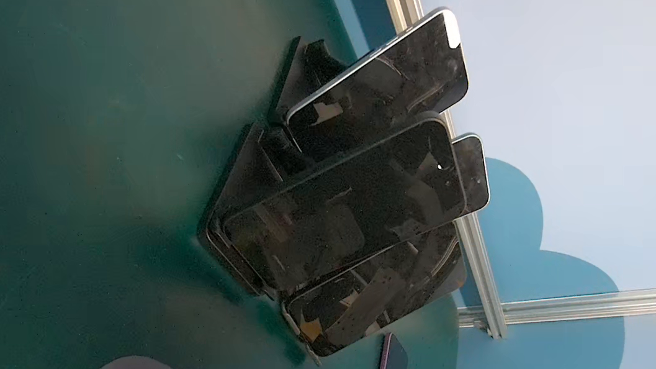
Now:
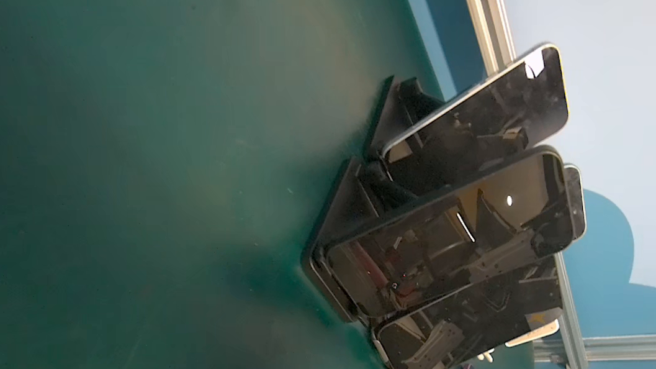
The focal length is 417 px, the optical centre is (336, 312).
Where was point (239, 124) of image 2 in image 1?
[112, 82]
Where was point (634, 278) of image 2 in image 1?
[544, 245]
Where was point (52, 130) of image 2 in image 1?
out of view
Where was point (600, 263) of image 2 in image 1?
[513, 231]
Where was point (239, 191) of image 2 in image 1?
[117, 157]
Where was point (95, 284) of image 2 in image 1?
out of view
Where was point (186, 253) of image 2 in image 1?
[50, 226]
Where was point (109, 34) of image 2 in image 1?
out of view
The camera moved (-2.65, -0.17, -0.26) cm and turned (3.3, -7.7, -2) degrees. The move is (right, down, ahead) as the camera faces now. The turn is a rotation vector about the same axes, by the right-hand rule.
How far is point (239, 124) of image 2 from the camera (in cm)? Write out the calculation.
Match in image 1: (112, 82)
Lens distortion: small, but non-square pixels can throw off triangulation
Depth by eye ≈ 24.3 cm
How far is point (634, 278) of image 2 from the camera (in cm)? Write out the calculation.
Match in image 1: (544, 245)
Lens distortion: small
Corrected for the turn = (544, 245) rotated by (-3.3, 7.7, 2) degrees = (620, 274)
Parallax in x = 620 - 634 = -14 px
Pixels from centre = 620 - 336 = 284 px
Depth = (focal length × move right - pixels from centre × move ahead) / parallax = (417 × (-2.65) - 284 × (-0.26)) / (-14) = (-1105.05 - (-73.84)) / (-14) = -1031.21 / (-14) = 73.7 cm
